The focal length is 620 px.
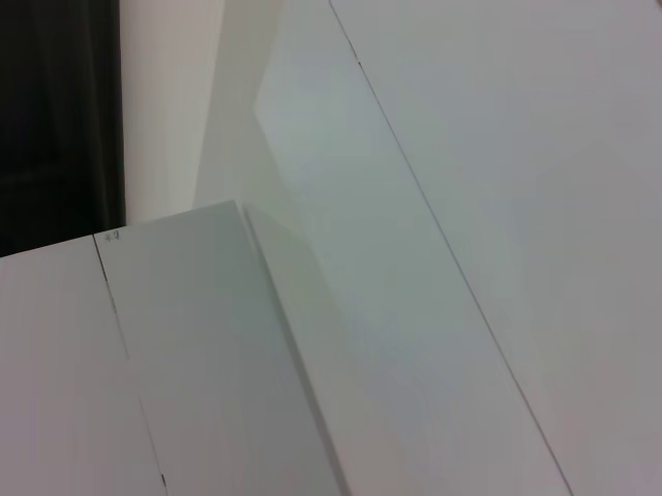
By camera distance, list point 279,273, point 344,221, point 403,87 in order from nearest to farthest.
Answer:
1. point 403,87
2. point 344,221
3. point 279,273

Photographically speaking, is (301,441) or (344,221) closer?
(344,221)

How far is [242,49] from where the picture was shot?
1109 mm

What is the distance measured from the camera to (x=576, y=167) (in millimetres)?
517

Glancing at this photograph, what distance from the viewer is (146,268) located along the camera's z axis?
152.9 cm

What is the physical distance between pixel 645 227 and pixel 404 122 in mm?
320

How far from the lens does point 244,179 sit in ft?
4.406

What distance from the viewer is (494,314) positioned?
0.670 metres

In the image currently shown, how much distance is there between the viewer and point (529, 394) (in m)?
0.657

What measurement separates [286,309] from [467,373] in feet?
2.305

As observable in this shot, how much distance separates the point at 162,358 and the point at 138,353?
5.7 cm

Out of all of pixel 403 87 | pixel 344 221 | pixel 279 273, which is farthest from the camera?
pixel 279 273

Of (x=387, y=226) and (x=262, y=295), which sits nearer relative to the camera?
(x=387, y=226)

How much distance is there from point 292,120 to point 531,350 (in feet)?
1.839

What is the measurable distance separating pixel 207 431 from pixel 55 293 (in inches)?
18.88

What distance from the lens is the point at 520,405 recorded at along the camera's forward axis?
673mm

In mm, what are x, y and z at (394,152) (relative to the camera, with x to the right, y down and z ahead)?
(69, -119, 760)

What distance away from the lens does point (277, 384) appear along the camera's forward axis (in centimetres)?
152.0

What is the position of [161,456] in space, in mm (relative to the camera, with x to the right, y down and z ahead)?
(-405, 475, 1450)

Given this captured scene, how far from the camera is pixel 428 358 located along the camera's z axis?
0.832 metres

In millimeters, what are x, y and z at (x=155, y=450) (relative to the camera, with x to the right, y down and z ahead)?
(-419, 460, 1449)

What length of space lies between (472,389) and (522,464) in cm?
9.9
